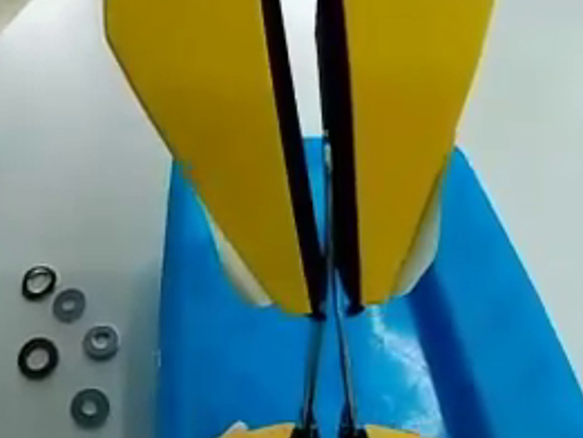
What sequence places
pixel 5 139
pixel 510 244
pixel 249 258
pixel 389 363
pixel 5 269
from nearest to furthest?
1. pixel 249 258
2. pixel 510 244
3. pixel 389 363
4. pixel 5 269
5. pixel 5 139

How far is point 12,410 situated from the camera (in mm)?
152

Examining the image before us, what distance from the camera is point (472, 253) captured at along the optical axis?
0.176 m

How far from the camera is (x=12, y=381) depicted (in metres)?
0.161

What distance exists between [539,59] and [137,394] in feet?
1.493

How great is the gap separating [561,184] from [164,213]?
24.2cm

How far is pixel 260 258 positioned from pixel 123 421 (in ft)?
0.432

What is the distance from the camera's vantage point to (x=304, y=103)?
1.014ft

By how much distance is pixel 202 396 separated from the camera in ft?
0.524

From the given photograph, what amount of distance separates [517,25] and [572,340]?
1.396ft

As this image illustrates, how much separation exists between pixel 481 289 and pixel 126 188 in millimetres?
183

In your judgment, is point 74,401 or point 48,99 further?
point 48,99

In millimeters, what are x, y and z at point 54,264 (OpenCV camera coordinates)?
(-113, 22, 204)

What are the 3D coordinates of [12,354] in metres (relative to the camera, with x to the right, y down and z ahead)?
(-0.119, 0.057, 0.169)

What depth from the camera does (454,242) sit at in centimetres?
19.1

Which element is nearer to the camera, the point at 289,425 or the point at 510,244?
the point at 289,425

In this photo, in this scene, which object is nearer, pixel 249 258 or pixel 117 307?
pixel 249 258

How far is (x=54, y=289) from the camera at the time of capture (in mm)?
195

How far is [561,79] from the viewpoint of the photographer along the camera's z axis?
0.383 metres

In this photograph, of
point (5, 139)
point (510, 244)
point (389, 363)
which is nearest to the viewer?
point (510, 244)

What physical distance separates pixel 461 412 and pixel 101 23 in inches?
17.17

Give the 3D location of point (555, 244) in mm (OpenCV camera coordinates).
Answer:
(145, 15, 232)

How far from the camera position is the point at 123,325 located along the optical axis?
0.186 metres
